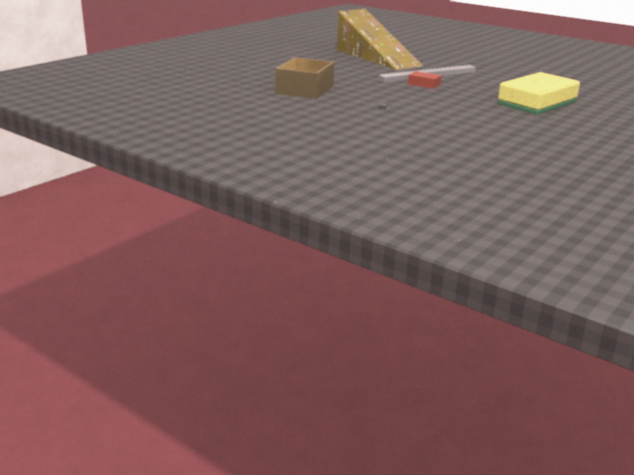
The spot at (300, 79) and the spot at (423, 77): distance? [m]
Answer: 0.180
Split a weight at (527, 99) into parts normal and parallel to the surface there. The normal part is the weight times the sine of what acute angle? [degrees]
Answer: 0
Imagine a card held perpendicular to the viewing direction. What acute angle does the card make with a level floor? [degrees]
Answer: 63
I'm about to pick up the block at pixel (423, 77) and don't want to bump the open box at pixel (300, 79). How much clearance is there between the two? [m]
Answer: 0.106
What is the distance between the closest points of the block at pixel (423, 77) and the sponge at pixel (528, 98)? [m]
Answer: 0.098
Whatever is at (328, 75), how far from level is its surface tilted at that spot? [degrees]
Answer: 90
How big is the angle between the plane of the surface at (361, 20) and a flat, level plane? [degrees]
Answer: 23
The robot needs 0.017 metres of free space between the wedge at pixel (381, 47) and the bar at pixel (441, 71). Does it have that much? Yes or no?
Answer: yes
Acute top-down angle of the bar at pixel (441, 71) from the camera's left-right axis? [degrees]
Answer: 27
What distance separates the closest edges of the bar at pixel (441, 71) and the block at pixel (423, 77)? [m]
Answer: 0.011
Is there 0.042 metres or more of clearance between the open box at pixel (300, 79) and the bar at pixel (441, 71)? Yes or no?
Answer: yes
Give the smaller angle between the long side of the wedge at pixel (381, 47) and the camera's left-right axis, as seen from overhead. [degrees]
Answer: 55
